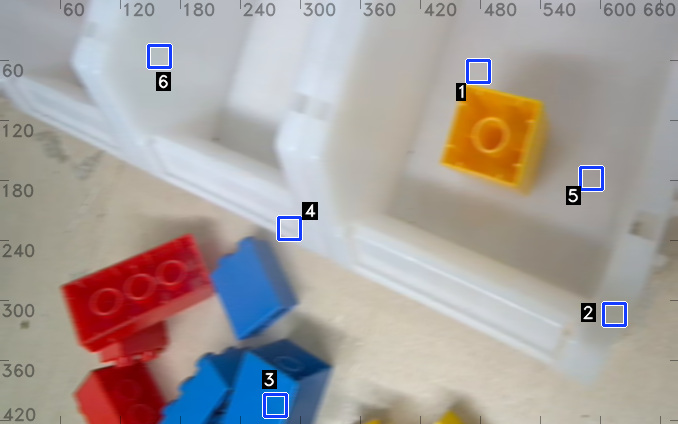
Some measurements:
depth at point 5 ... 20.1 cm
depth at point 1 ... 22.7 cm
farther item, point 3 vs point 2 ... Point 3
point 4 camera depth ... 23.8 cm
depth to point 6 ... 25.7 cm
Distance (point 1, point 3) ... 17.4 cm
